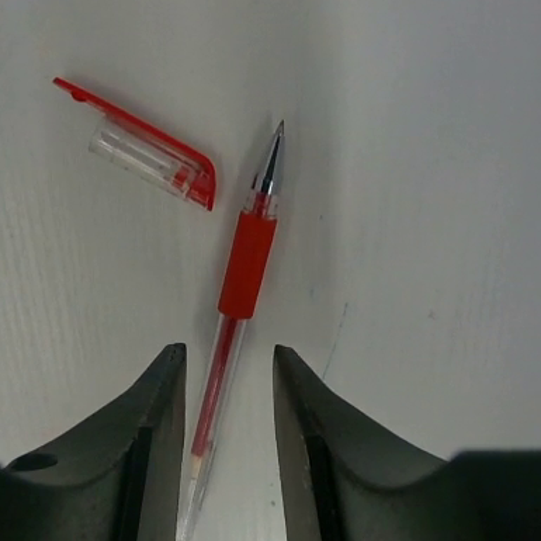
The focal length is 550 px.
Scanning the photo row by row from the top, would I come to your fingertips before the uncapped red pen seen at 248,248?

no

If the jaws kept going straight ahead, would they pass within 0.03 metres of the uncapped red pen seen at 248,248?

yes

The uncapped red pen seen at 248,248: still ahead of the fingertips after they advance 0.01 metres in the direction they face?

yes

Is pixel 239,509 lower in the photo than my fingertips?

yes

